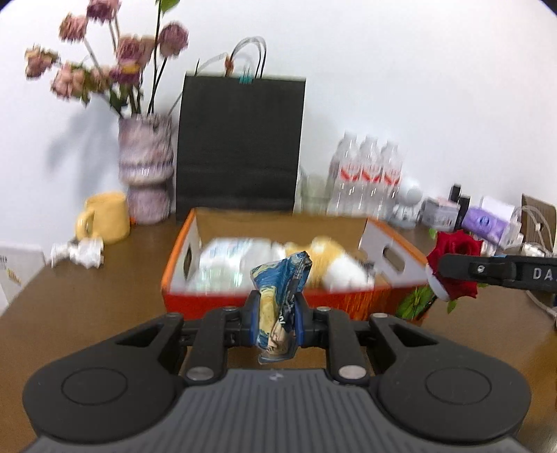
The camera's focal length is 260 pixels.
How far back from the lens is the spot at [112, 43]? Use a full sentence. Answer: The camera depth at the spot at [112, 43] is 442 mm.
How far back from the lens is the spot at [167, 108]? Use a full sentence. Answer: The camera depth at the spot at [167, 108] is 552 mm.
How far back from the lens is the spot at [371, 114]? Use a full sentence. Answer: The camera depth at the spot at [371, 114] is 622 mm.
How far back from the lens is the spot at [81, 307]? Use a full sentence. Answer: The camera depth at the spot at [81, 307] is 272 mm.
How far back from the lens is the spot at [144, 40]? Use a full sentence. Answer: The camera depth at the spot at [144, 40] is 322 mm.
